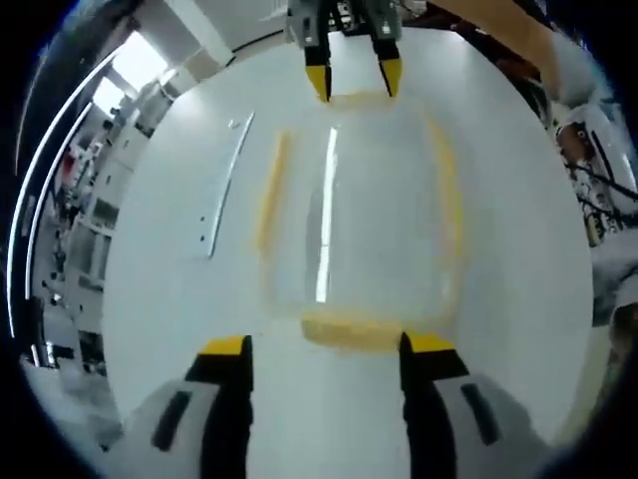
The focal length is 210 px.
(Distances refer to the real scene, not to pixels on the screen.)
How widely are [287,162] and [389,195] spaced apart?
14.6 centimetres

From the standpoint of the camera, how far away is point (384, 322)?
0.598 feet

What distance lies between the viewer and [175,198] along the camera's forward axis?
0.344 metres

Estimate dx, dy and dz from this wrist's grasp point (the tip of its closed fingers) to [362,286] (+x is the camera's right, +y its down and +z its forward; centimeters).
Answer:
(4.0, -0.4, 7.5)

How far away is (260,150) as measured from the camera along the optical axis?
0.989ft

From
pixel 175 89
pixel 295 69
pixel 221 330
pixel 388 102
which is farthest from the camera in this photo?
pixel 175 89

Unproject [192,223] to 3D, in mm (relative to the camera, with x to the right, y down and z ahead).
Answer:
(-217, -27, 301)

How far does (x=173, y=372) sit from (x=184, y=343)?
76 millimetres

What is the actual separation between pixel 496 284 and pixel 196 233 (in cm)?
40.4

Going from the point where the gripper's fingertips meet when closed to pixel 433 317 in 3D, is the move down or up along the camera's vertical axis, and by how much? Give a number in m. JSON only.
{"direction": "down", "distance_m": 0.023}

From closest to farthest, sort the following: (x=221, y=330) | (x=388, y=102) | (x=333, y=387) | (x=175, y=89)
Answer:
1. (x=333, y=387)
2. (x=221, y=330)
3. (x=388, y=102)
4. (x=175, y=89)

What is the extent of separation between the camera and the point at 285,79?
367 millimetres

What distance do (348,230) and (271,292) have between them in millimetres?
109

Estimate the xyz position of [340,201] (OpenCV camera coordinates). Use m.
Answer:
(0.019, -0.043, 0.234)

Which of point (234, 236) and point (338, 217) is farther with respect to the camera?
point (234, 236)

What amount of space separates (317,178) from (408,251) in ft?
0.454

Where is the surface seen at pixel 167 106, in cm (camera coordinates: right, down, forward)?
(-181.1, -155.0, 156.2)

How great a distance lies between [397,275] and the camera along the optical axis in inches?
7.58

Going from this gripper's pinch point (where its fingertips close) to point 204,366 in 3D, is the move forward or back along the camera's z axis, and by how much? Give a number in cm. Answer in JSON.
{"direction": "back", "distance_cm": 5.8}

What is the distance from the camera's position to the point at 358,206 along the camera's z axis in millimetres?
226

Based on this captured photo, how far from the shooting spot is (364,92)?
28.4cm

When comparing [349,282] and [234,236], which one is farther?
[234,236]

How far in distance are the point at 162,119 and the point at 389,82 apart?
989mm

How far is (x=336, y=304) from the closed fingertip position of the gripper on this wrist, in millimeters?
79

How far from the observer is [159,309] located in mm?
276

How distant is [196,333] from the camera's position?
238 mm
